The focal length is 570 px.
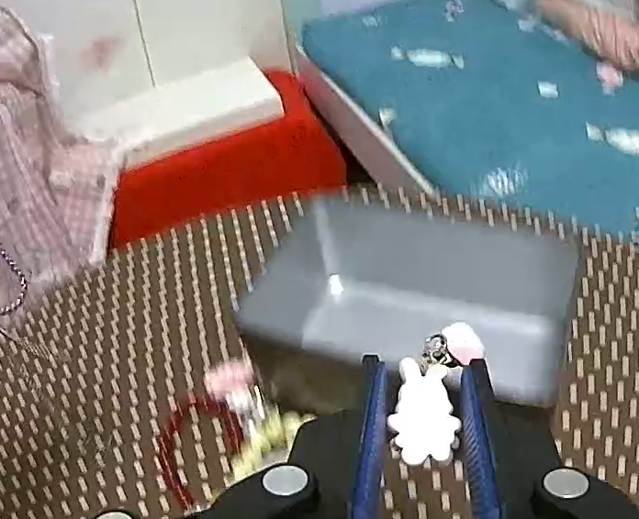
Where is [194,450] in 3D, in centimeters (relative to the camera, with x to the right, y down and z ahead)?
(-6.8, 9.9, 28.0)

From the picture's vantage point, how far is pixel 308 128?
1.256m

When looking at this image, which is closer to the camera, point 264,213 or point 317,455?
point 317,455

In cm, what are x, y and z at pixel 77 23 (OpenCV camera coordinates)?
(-62.8, -57.0, 124.0)

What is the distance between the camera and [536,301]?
287mm

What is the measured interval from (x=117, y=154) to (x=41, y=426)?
0.964 m

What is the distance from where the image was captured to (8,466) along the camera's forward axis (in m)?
0.283

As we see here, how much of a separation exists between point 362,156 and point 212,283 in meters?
0.868

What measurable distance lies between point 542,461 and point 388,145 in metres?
0.976

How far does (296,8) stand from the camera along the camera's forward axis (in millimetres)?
1393

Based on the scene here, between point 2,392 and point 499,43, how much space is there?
1.243m

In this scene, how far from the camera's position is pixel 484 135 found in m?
0.942

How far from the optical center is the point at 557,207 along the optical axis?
2.558ft

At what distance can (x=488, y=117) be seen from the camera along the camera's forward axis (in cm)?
98.4

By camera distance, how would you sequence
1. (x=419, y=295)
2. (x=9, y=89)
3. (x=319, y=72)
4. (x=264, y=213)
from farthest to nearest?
(x=319, y=72) > (x=9, y=89) > (x=264, y=213) > (x=419, y=295)

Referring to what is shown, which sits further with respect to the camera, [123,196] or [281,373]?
[123,196]

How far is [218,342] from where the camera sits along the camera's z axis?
1.087ft

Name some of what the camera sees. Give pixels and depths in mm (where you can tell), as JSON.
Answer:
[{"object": "red bead bracelet", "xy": [188, 445]}, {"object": "red stool", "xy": [220, 170], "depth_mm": 1242}, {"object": "open grey box", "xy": [413, 293], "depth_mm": 324}, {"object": "white rabbit charm", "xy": [422, 413], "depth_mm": 116}, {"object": "pale bead bracelet", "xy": [266, 431]}]
